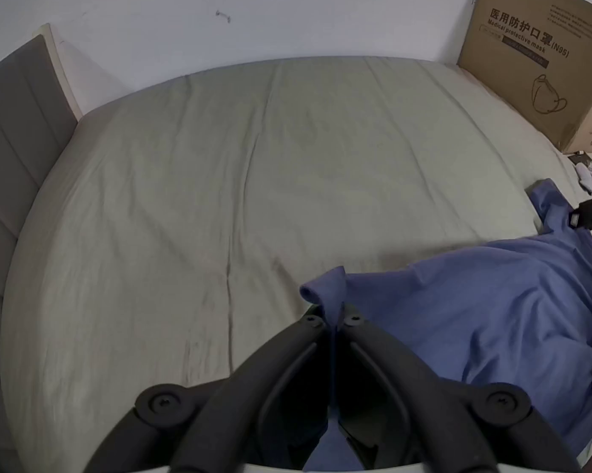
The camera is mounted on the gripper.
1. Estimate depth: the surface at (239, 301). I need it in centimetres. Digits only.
25.0
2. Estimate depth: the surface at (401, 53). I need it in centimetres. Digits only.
65.5
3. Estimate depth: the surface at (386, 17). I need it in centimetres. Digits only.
53.5
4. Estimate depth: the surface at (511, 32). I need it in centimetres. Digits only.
37.1
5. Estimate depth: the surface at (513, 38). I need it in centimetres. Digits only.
37.7
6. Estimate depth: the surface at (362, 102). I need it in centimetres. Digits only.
45.0
